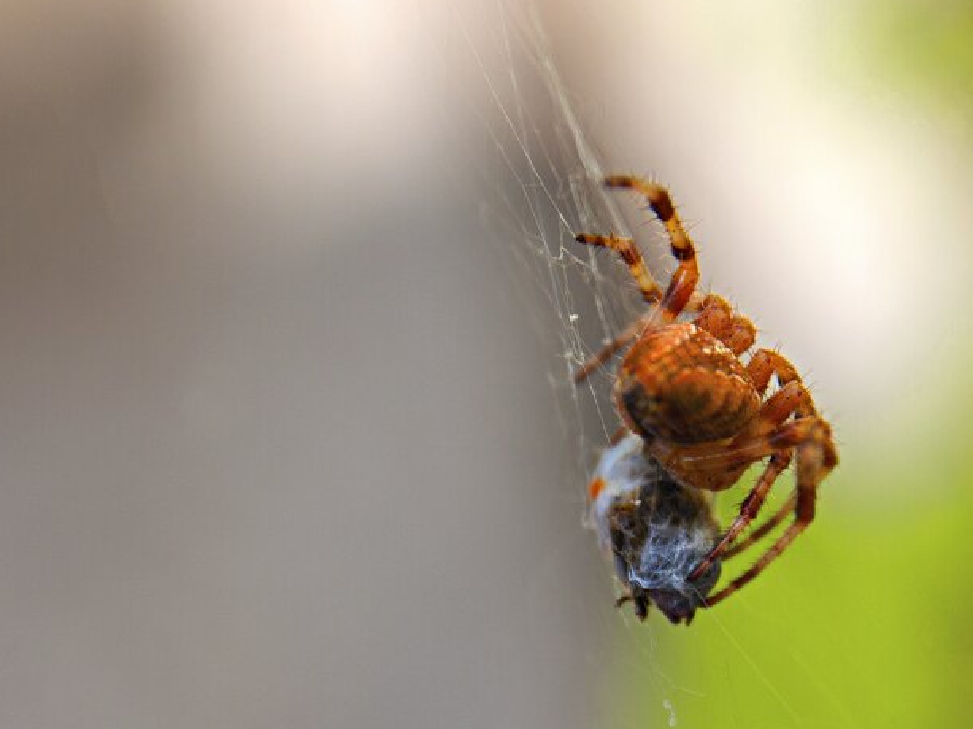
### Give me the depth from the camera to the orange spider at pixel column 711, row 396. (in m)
0.078 m

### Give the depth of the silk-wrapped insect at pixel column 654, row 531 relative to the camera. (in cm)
7.7 cm

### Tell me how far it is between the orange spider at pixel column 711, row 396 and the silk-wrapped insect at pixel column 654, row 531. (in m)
0.007 m

